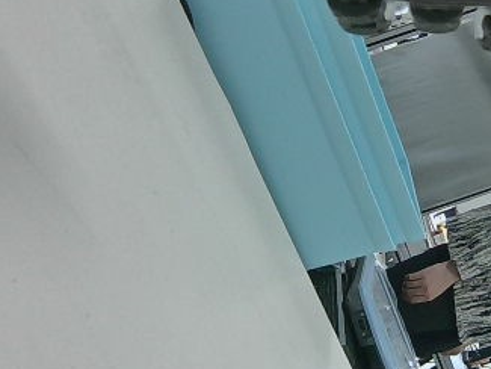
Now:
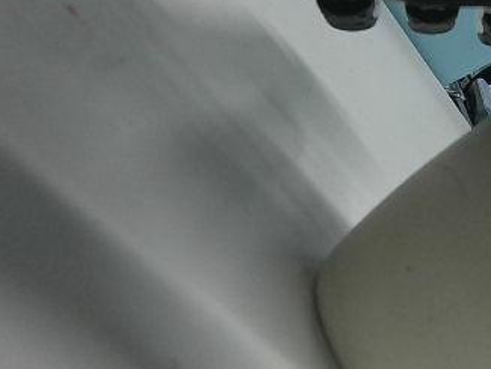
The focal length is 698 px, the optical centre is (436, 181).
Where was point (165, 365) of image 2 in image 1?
out of view
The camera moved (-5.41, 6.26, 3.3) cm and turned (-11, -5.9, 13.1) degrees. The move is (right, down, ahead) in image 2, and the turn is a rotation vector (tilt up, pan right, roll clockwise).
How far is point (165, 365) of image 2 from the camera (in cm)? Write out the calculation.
In image 1: out of view, so can't triangulate
Depth ≈ 12.2 cm
